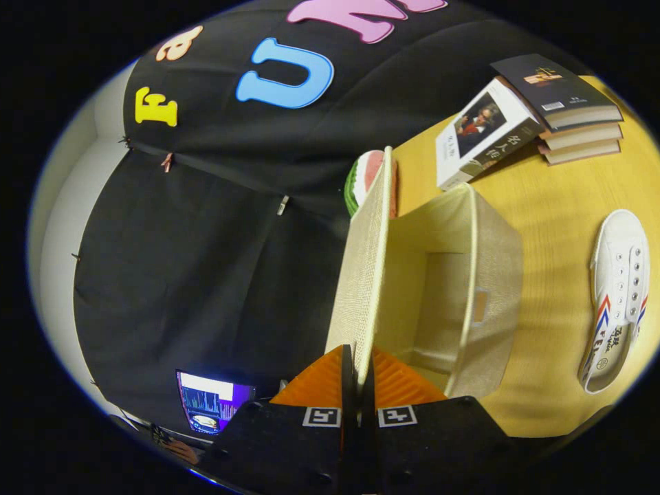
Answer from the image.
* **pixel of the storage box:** column 456, row 289
